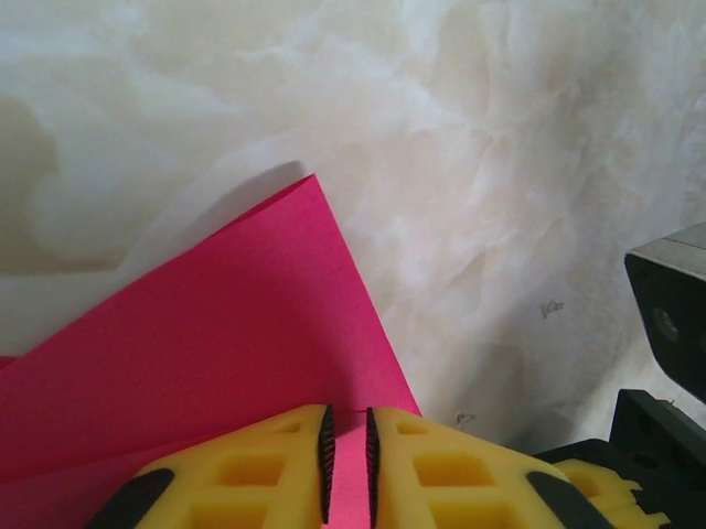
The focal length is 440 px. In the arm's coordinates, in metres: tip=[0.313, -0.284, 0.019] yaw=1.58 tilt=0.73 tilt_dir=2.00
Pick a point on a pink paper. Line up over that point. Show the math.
Pink paper: pixel (221, 331)
Going straight down, the gripper lands at: (343, 422)
Error right in the image ~ -0.027 m
Error up in the image ~ 0.027 m
Image right, in the arm's axes = (cos(yaw), sin(yaw)) = (cos(1.58), sin(1.58)) = (-0.009, 1.000)
Image up, in the arm's axes = (-sin(yaw), cos(yaw)) = (-1.000, -0.009)
Move = error right * image right + error up * image up = -0.027 * (-0.009, 1.000) + 0.027 * (-1.000, -0.009) = (-0.027, -0.027) m
Target = tip + move = (0.313, -0.284) + (-0.027, -0.027) = (0.286, -0.311) m
Distance to move = sqrt((-0.027)**2 + (-0.027)**2) = 0.038 m
Lined up to begin with (within 0.02 m)? 0.038 >= 0.02, so no
